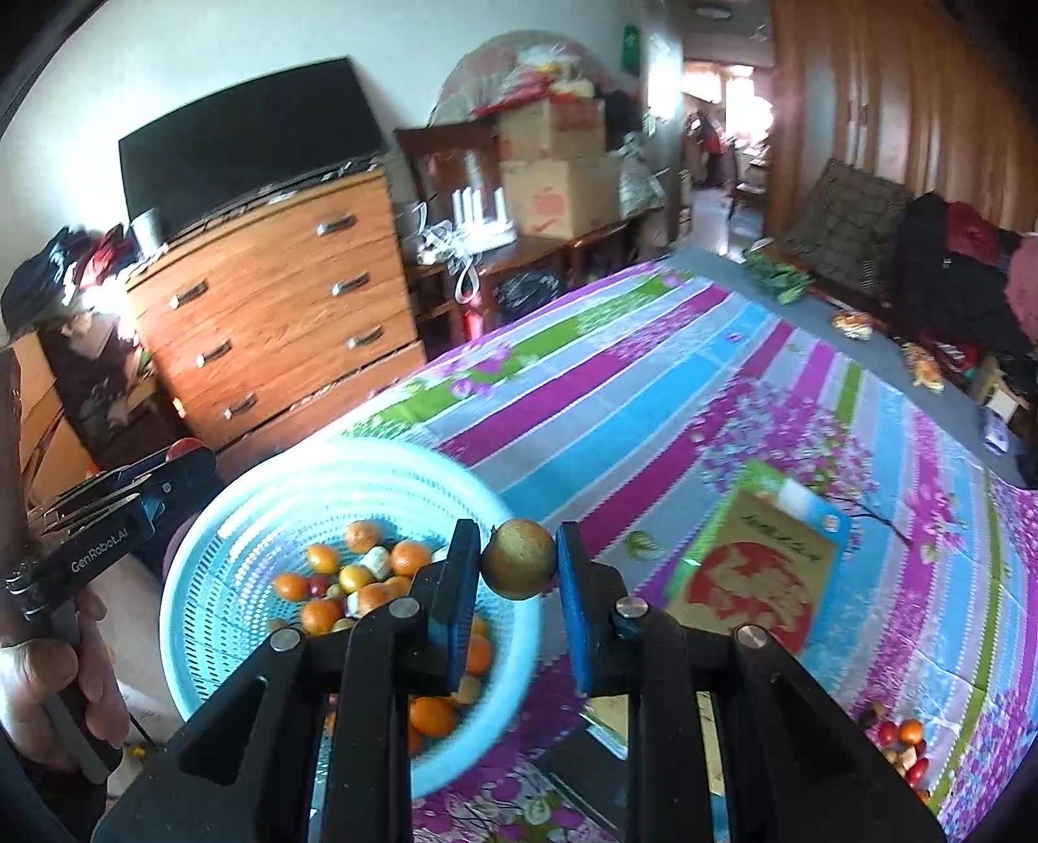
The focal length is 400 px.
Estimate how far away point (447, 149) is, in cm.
125.8
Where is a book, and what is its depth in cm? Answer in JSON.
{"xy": [753, 571], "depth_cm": 26.4}
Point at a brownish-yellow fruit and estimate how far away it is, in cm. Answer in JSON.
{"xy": [519, 559], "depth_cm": 11.0}
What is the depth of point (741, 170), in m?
3.105
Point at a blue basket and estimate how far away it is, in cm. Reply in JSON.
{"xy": [215, 584], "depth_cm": 29.5}
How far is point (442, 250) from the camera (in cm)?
117.6
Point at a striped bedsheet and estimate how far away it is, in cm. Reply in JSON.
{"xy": [649, 390], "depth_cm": 59.4}
